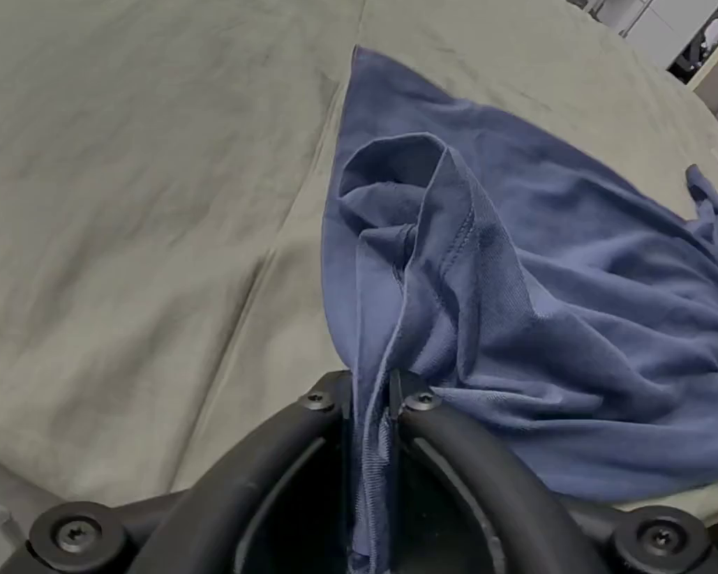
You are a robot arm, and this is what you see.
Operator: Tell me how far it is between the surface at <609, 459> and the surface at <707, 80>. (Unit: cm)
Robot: 138.1 centimetres
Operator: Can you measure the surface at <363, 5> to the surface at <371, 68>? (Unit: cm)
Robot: 11.9 centimetres
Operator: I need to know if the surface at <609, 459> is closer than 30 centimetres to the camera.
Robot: yes
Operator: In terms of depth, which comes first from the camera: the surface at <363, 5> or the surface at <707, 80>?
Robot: the surface at <363, 5>
